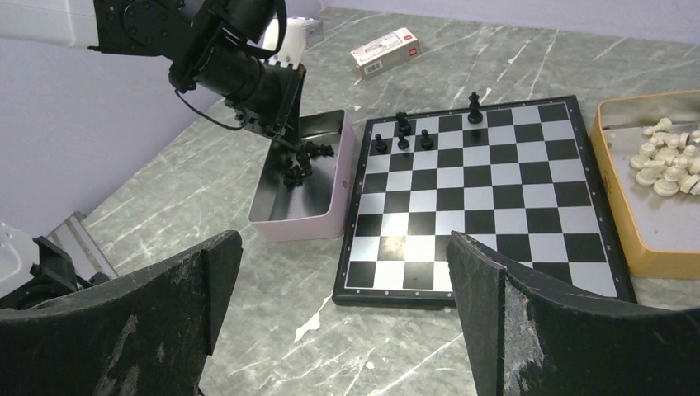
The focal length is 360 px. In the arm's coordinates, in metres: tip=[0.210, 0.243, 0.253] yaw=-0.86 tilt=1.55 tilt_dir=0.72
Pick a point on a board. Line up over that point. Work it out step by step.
Board: pixel (503, 186)
Spot straight below the gripper: (426, 376)
Offset right in the picture: about 0.112 m
Offset up in the picture: about 0.188 m
Picture right, in the arm's axes = (cos(yaw), sin(yaw)) = (cos(-0.86), sin(-0.86)) = (0.652, -0.758)
Picture up, in the arm's axes = (-sin(yaw), cos(yaw)) = (0.758, 0.652)
Move = offset right * picture right + offset up * picture up = 0.112 * (0.652, -0.758) + 0.188 * (0.758, 0.652) = (0.216, 0.038) m
Goal = tip + move = (0.210, 0.243) + (0.216, 0.038) = (0.426, 0.281) m
Length of the move = sqrt(0.216^2 + 0.038^2) = 0.219 m
Lined up already (within 0.02 m)? 0.219 >= 0.02, so no
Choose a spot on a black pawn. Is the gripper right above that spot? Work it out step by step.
Black pawn: pixel (426, 142)
Spot straight below the gripper: (426, 376)
Offset right in the picture: about 0.035 m
Offset up in the picture: about 0.278 m
Picture right, in the arm's axes = (cos(yaw), sin(yaw)) = (cos(-0.86), sin(-0.86)) = (0.652, -0.758)
Picture up, in the arm's axes = (-sin(yaw), cos(yaw)) = (0.758, 0.652)
Move = offset right * picture right + offset up * picture up = 0.035 * (0.652, -0.758) + 0.278 * (0.758, 0.652) = (0.234, 0.155) m
Goal = tip + move = (0.210, 0.243) + (0.234, 0.155) = (0.444, 0.398) m
Length of the move = sqrt(0.234^2 + 0.155^2) = 0.281 m
Lined up (within 0.02 m)? 0.281 >= 0.02, so no
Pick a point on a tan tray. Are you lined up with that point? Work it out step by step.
Tan tray: pixel (657, 220)
Spot straight below the gripper: (426, 376)
Offset right in the picture: about 0.244 m
Offset up in the picture: about 0.125 m
Picture right, in the arm's axes = (cos(yaw), sin(yaw)) = (cos(-0.86), sin(-0.86)) = (0.652, -0.758)
Picture up, in the arm's axes = (-sin(yaw), cos(yaw)) = (0.758, 0.652)
Move = offset right * picture right + offset up * picture up = 0.244 * (0.652, -0.758) + 0.125 * (0.758, 0.652) = (0.254, -0.103) m
Goal = tip + move = (0.210, 0.243) + (0.254, -0.103) = (0.464, 0.140) m
Length of the move = sqrt(0.254^2 + (-0.103)^2) = 0.274 m
Lined up (within 0.02 m)? 0.274 >= 0.02, so no
